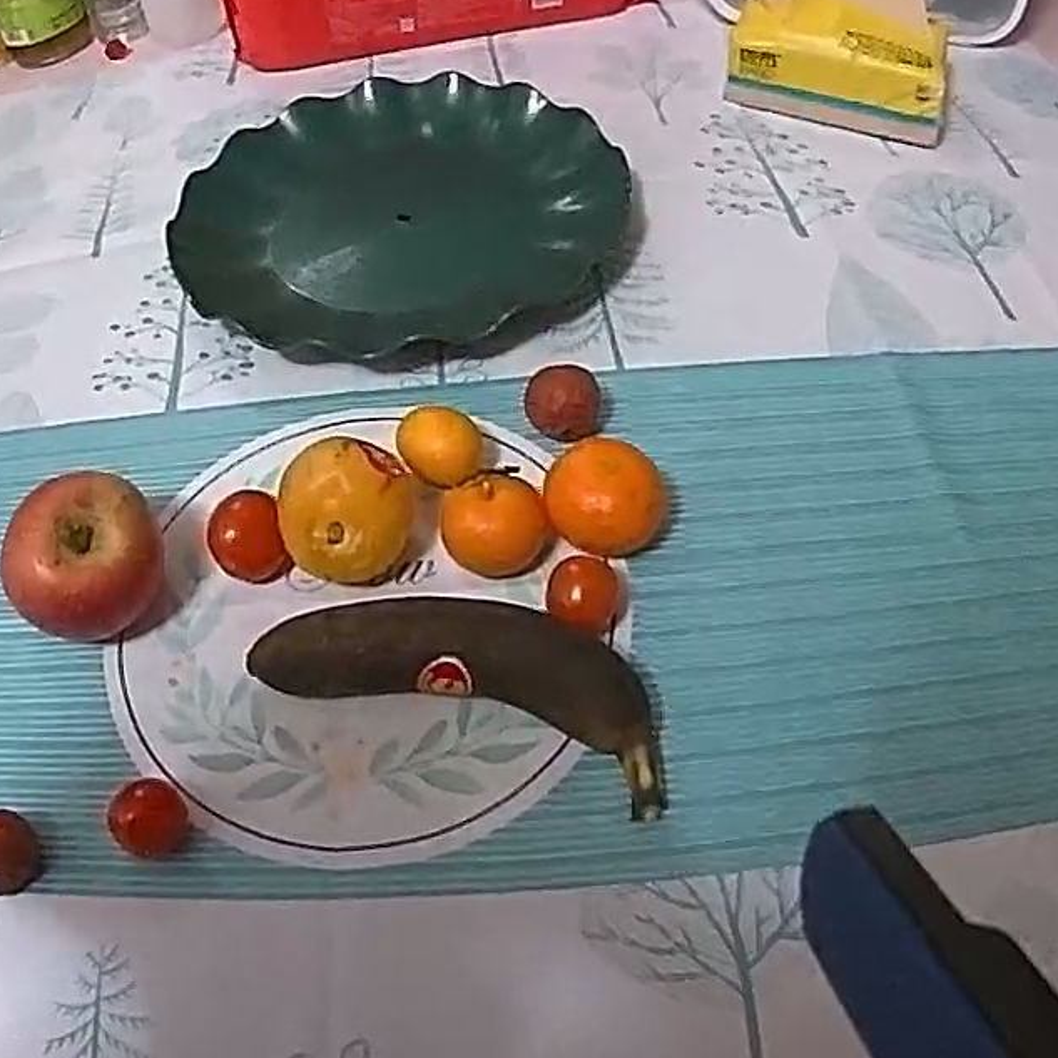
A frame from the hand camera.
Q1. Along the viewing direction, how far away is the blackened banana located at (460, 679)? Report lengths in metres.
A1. Maybe 0.347 metres.

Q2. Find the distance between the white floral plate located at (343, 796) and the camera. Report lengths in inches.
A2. Roughly 13.8 inches.

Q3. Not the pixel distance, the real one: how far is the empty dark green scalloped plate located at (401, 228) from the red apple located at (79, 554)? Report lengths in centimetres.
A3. Somewhere around 26.1 centimetres.

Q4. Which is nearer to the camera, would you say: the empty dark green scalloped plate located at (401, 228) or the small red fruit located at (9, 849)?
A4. Pretty sure it's the small red fruit.

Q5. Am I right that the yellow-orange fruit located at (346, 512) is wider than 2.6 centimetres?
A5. Yes.

